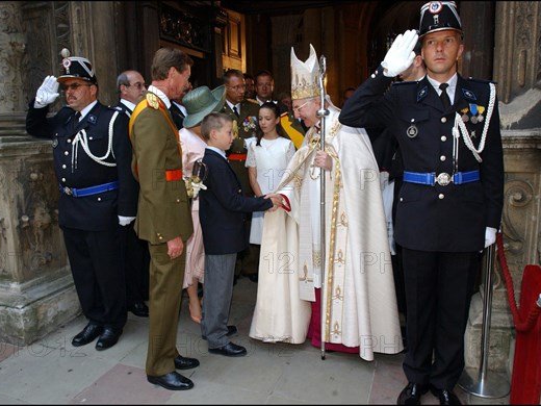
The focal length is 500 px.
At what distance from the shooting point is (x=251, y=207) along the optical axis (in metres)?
3.26

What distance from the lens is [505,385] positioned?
10.1ft

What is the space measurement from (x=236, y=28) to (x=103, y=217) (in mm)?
4992

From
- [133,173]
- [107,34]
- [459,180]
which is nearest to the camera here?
[459,180]

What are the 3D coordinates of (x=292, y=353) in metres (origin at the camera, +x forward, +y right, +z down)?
(3.48, 0.15, 1.04)

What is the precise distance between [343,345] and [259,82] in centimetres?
337

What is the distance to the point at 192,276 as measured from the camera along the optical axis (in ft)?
12.9

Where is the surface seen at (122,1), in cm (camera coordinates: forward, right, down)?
(477, -142, -193)

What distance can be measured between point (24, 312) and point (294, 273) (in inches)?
79.7

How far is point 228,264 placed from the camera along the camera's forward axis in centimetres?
344

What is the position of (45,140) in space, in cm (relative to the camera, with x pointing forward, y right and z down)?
(400, -182, -51)

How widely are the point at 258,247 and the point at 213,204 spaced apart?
187 cm

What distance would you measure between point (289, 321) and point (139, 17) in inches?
129

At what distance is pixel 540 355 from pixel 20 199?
11.7 ft

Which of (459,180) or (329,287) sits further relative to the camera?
(329,287)

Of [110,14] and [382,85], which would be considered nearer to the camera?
[382,85]

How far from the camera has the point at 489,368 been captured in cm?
327

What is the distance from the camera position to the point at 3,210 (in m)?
3.75

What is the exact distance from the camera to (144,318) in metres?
4.19

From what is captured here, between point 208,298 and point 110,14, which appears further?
point 110,14

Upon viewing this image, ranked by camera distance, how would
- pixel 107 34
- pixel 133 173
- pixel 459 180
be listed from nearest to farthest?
pixel 459 180 → pixel 133 173 → pixel 107 34

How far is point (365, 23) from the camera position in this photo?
14.5 metres

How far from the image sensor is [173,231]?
296cm
